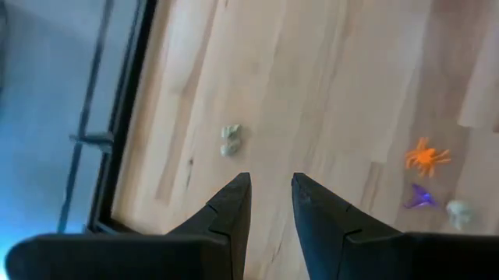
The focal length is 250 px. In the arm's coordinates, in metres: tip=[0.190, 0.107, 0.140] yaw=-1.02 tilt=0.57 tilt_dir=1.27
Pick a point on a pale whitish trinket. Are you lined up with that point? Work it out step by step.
Pale whitish trinket: at (460, 211)
Where the gripper would land: (323, 170)
Gap right in the image: about 0.110 m
Gap up in the image: about -0.033 m
Image right, in the arm's axes = (cos(yaw), sin(yaw)) = (cos(-1.02), sin(-1.02)) = (0.523, -0.852)
Image up, in the arm's axes = (-sin(yaw), cos(yaw)) = (0.852, 0.523)
Move = gap right * image right + gap up * image up = 0.110 * (0.523, -0.852) + (-0.033) * (0.852, 0.523) = (0.029, -0.111) m
Target = tip + move = (0.190, 0.107) + (0.029, -0.111) = (0.219, -0.004) m
Length of the move = sqrt(0.029^2 + (-0.111)^2) = 0.115 m
Lined up (within 0.02 m)? 0.115 >= 0.02, so no
